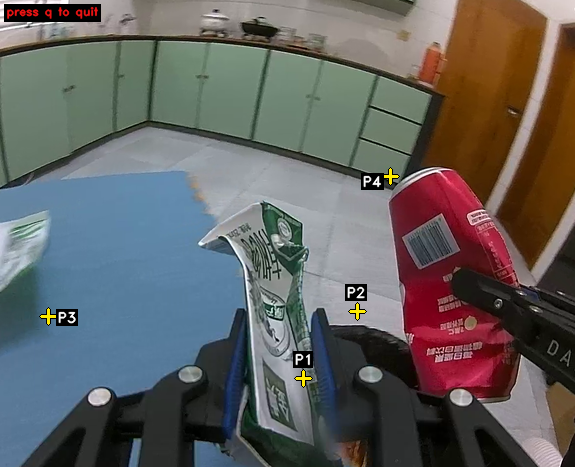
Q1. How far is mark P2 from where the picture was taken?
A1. 1.00 metres

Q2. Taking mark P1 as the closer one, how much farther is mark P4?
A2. 1.91 metres

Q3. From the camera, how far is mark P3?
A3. 0.19 metres

